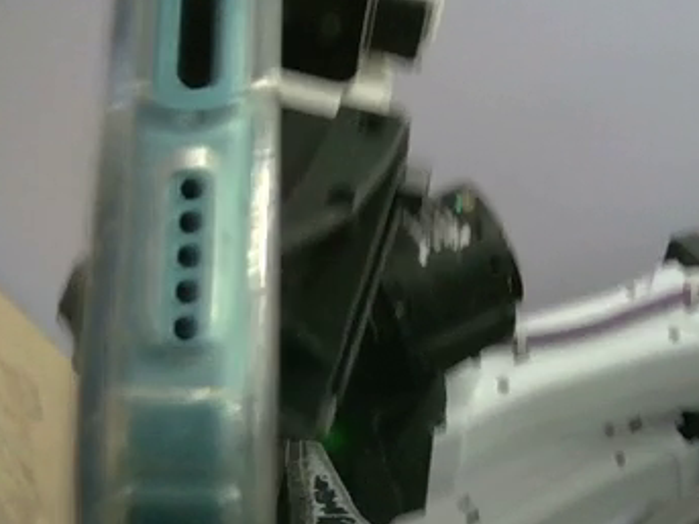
**Question:** Is the point at column 255, row 200 farther from the camera than the point at column 563, row 109? Answer yes or no.
**Answer:** No

**Question:** How far does the camera sit from the point at column 208, row 382? Answer in a sentence.
**Answer:** It's about 62 millimetres away.

**Question:** Report the point-to-point distance between the point at column 563, row 109 and the point at column 47, row 88. Tell me briefly.
**Answer:** About 421 millimetres, straight-line.

**Question:** Measured from the camera, is the point at column 610, row 459 farther than the point at column 329, row 135? Answer yes or no.
**Answer:** Yes

